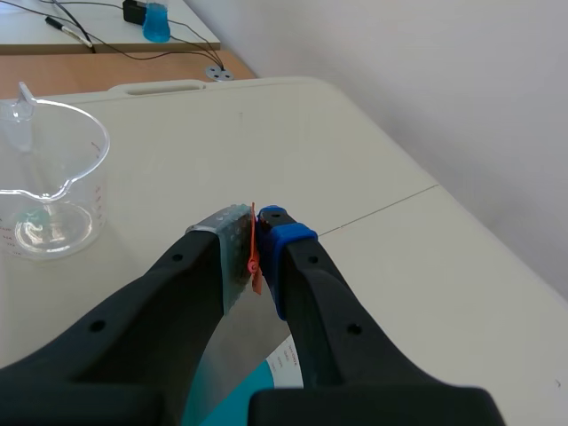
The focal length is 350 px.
From where the picture was taken, pixel <76, 13> is about 85.6 centimetres away.
From where the picture was taken, pixel <379, 108> is about 67.3 centimetres away.
From where the picture was taken, pixel <488, 226> is about 57.1 centimetres away.
From where the picture was taken, pixel <195, 207> is about 32.7 centimetres away.
